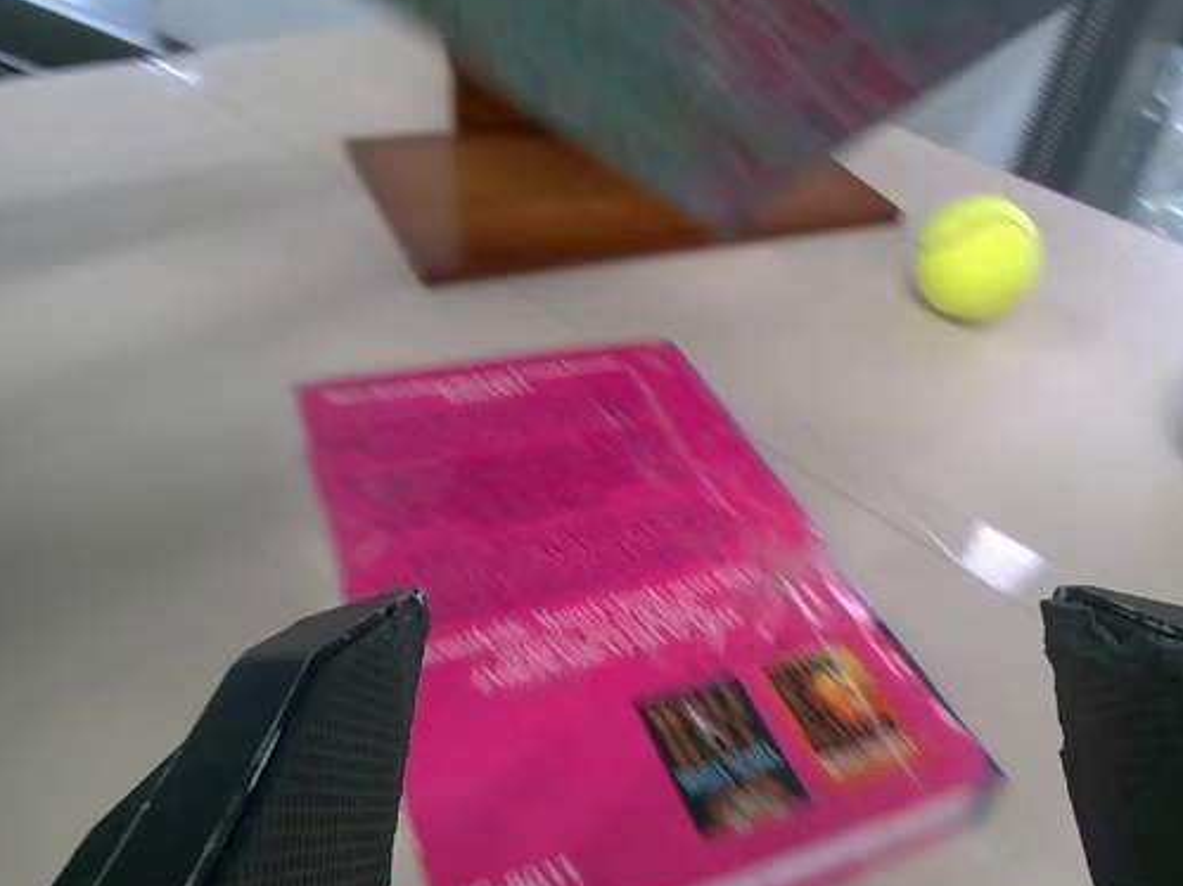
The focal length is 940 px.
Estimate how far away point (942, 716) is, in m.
0.262
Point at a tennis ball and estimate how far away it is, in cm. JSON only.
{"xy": [980, 257], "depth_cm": 44.4}
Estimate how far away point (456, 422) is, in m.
0.334
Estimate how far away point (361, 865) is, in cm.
8.1
